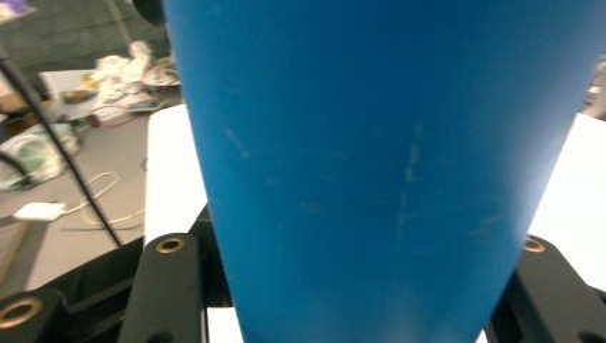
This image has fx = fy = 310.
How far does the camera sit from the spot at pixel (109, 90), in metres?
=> 2.575
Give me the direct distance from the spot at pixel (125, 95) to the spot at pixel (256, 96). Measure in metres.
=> 2.965
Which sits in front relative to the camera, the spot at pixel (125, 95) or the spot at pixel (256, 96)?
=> spot at pixel (256, 96)
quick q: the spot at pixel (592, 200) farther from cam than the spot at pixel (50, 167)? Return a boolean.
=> false
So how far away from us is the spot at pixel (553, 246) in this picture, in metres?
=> 0.076
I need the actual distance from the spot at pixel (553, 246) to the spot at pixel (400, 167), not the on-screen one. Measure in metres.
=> 0.065
